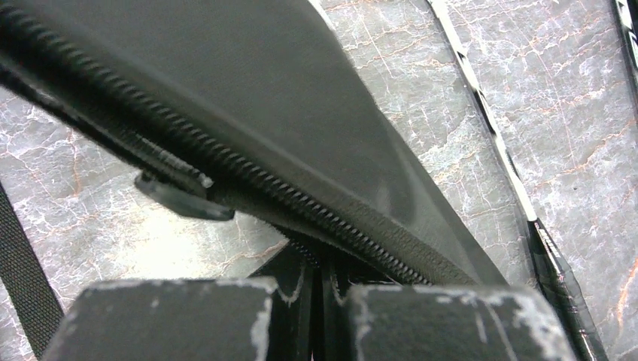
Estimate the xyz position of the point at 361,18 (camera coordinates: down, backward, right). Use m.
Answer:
(-0.126, -0.250, 0.029)

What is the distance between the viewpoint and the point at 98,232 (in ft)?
0.65

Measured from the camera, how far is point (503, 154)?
28.0 cm

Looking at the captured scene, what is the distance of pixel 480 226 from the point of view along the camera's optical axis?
0.27 meters

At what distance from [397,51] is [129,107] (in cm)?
23.1

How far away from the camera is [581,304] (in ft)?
0.87

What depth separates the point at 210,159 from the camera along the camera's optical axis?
73 mm

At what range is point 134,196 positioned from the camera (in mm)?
204

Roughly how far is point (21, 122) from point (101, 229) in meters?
0.08

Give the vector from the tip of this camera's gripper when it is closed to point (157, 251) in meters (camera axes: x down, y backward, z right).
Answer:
(0.026, -0.057, -0.104)

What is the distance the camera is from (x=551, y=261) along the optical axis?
0.875 feet

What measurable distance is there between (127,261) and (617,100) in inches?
17.63

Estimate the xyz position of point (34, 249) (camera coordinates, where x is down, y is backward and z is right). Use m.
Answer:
(0.040, -0.189, -0.170)

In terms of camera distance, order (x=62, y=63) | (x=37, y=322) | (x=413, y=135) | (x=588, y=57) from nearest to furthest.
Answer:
(x=62, y=63) → (x=37, y=322) → (x=413, y=135) → (x=588, y=57)

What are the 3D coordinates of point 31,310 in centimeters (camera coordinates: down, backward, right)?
(7.5, -18.8, -17.0)

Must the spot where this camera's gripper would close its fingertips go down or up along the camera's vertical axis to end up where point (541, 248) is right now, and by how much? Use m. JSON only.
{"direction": "down", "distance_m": 0.038}

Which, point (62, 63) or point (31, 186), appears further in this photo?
point (31, 186)

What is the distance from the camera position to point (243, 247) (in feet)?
0.72

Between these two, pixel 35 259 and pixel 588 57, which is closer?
pixel 35 259

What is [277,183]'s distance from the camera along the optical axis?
0.07 m

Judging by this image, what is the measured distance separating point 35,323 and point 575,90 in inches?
17.89

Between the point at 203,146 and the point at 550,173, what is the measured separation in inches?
12.63

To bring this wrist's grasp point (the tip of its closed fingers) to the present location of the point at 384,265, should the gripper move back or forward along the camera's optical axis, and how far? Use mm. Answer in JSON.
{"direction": "back", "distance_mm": 64}

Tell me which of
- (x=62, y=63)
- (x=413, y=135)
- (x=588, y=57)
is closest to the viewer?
(x=62, y=63)

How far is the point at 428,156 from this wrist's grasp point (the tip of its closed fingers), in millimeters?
146

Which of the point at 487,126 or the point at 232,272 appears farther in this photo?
the point at 487,126

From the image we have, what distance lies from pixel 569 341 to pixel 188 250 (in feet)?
1.08
